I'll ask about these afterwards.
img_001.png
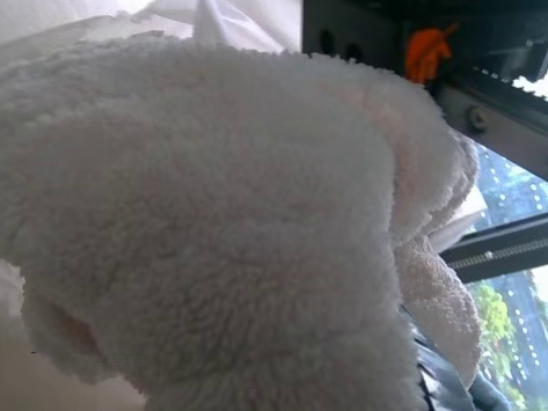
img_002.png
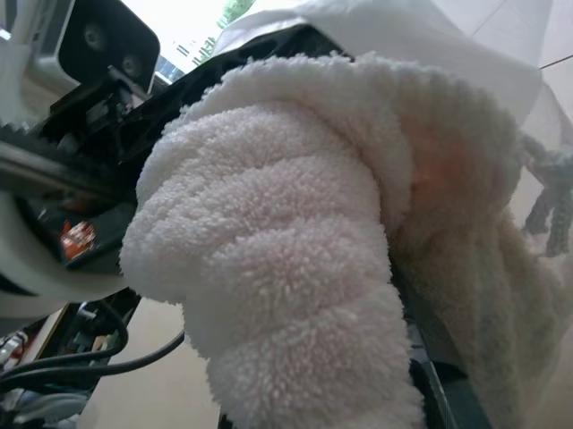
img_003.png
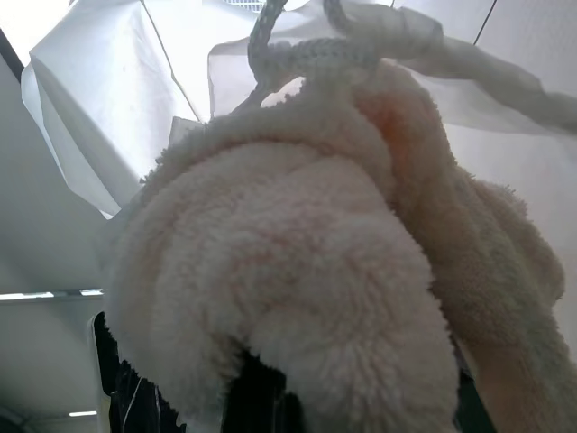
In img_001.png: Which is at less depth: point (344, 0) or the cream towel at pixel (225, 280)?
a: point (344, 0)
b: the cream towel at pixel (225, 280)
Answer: b
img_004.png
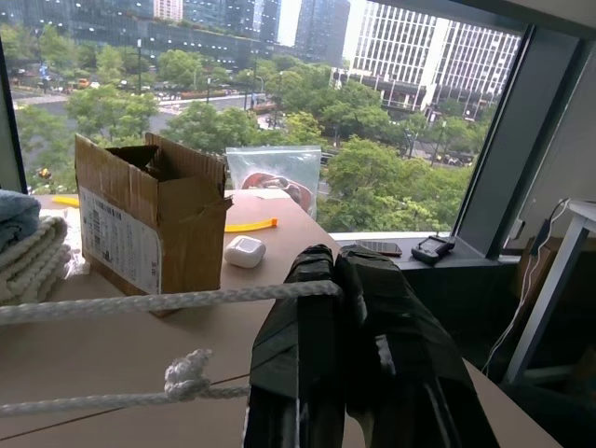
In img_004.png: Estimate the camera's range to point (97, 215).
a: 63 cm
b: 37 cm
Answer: b
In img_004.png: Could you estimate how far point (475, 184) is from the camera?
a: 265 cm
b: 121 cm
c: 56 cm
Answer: b
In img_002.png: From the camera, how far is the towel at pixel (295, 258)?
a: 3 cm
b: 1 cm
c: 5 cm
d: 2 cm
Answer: c
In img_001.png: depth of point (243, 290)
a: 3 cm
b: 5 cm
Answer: b
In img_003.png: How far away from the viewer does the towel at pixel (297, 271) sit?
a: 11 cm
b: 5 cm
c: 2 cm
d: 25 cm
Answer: b
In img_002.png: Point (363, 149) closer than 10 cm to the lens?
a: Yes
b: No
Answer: a
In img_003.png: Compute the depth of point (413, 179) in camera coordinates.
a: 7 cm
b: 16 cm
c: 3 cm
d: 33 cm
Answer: a
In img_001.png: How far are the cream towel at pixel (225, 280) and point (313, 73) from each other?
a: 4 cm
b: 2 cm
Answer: a
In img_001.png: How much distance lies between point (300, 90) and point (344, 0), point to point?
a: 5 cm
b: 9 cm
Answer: a
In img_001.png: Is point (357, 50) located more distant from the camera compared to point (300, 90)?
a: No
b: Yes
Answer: b
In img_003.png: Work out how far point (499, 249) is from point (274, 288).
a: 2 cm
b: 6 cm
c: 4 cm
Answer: b
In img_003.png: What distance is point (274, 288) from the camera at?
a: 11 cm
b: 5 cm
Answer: b
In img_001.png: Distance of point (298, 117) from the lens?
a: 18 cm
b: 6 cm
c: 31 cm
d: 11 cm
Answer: b
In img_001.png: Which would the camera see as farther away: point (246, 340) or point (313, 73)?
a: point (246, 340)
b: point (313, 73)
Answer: b
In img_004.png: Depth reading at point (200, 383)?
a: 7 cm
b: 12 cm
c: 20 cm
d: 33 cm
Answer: a
